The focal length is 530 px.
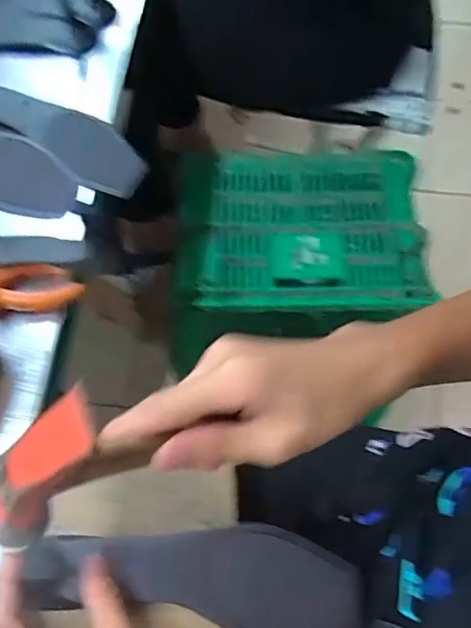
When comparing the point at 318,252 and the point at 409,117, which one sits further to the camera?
the point at 409,117

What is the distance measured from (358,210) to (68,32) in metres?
0.446

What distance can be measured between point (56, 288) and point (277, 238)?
1.408 ft

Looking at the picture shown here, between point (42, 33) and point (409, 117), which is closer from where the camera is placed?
point (42, 33)

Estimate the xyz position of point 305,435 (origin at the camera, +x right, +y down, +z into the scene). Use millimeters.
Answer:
(35, 66, 261)

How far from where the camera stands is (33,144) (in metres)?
0.611

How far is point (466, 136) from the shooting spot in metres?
1.858

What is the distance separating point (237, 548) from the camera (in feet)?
1.161

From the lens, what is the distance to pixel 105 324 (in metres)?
1.249

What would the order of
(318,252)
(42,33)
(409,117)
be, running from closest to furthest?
1. (42,33)
2. (318,252)
3. (409,117)

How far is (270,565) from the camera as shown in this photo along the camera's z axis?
35.1cm

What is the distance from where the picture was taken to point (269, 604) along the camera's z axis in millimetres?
336

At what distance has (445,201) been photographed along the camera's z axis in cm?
160.6

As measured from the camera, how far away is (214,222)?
0.855 metres

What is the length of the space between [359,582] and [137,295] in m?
0.970

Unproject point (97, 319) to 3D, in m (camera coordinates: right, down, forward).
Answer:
(-0.315, 0.039, 1.245)

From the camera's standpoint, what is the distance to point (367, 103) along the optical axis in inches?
37.24

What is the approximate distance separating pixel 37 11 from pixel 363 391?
64.9 cm

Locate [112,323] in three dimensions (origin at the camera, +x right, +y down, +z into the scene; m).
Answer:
(-0.283, 0.048, 1.252)

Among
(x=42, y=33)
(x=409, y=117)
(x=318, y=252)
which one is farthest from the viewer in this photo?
(x=409, y=117)

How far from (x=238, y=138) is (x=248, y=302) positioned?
69.4cm

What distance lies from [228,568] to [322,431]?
15.5cm

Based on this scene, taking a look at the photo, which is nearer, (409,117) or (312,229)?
(312,229)
